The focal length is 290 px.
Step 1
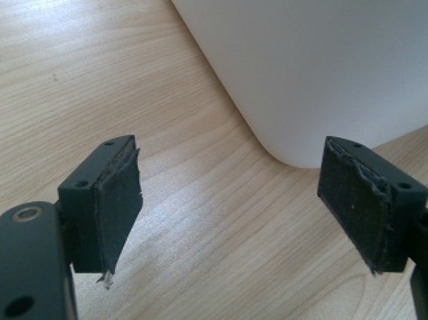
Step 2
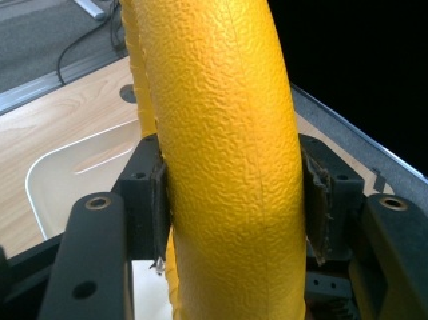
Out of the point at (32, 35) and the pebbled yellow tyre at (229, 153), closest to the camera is the pebbled yellow tyre at (229, 153).
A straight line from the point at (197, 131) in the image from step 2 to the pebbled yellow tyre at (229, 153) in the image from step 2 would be 1cm long.
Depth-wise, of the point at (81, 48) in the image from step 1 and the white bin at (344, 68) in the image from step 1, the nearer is the white bin at (344, 68) in the image from step 1.
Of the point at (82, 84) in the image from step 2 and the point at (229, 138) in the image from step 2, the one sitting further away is the point at (82, 84) in the image from step 2.
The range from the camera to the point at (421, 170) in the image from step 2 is 149cm.
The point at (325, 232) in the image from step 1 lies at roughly 17cm from the camera.
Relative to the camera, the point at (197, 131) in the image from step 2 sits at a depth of 8cm.
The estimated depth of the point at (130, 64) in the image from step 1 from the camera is 20cm.
